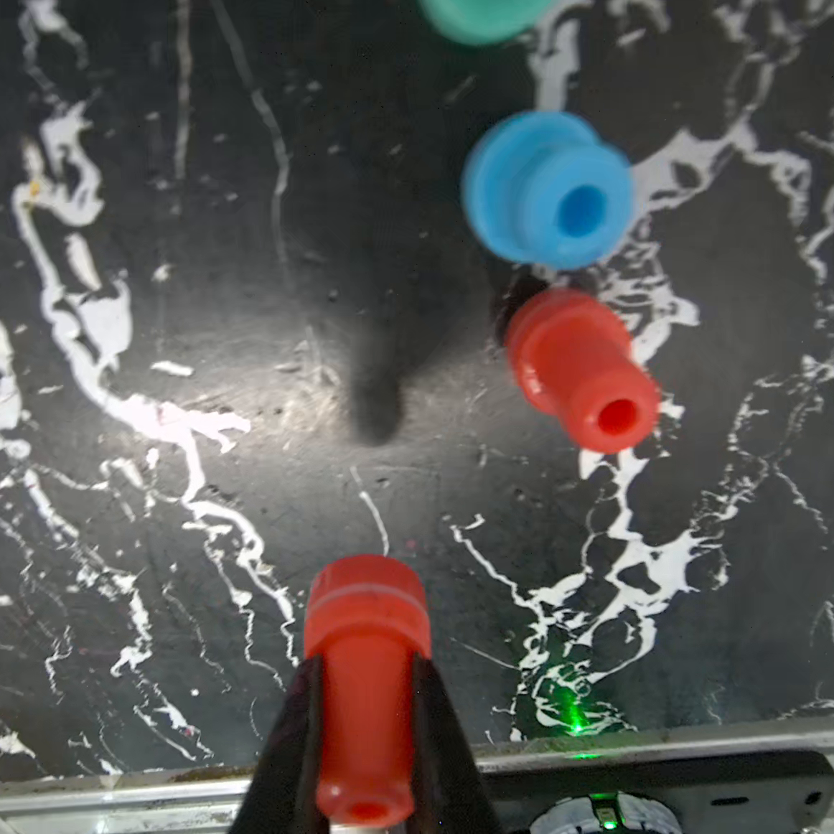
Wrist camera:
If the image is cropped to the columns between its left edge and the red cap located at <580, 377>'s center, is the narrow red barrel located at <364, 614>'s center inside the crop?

yes

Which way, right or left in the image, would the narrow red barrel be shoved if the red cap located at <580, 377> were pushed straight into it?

left

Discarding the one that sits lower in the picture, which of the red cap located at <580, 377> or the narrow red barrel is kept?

the red cap

